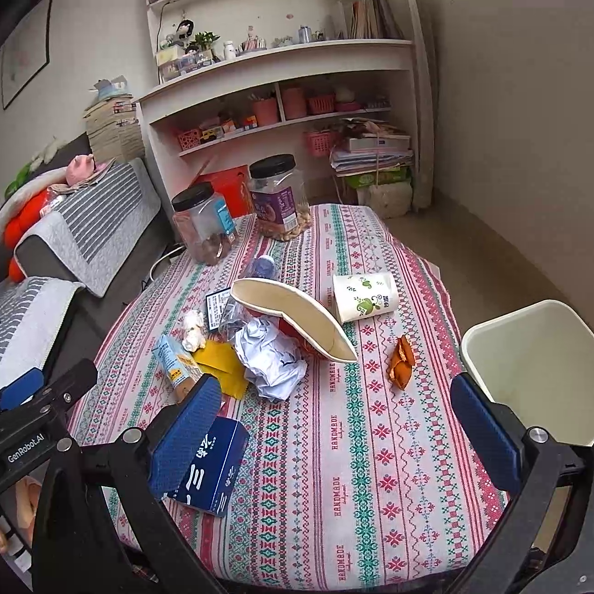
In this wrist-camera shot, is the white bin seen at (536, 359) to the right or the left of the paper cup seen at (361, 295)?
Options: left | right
right
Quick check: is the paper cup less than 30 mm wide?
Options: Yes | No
No
